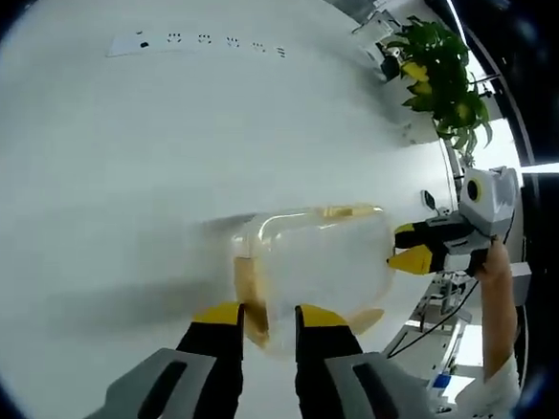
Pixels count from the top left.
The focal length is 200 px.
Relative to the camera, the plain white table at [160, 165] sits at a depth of 16 cm.
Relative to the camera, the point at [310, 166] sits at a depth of 25 cm.
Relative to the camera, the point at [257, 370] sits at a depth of 18 cm.
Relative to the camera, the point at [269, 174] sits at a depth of 22 cm.
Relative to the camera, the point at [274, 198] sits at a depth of 22 cm.
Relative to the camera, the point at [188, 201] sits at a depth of 17 cm.
